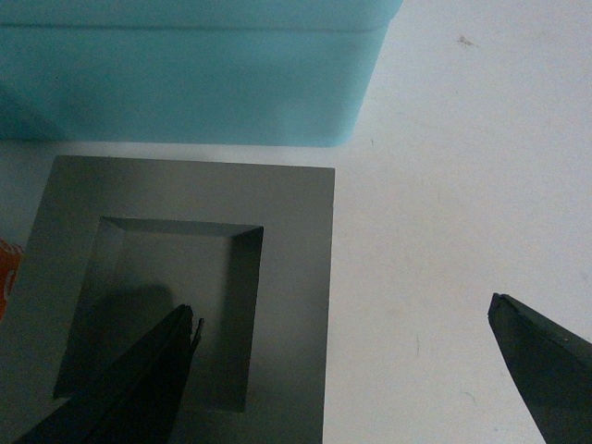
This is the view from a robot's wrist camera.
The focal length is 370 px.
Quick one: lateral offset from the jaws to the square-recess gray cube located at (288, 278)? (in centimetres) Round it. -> left by 1 cm
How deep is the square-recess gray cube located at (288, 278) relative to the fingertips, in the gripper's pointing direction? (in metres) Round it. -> 0.01 m
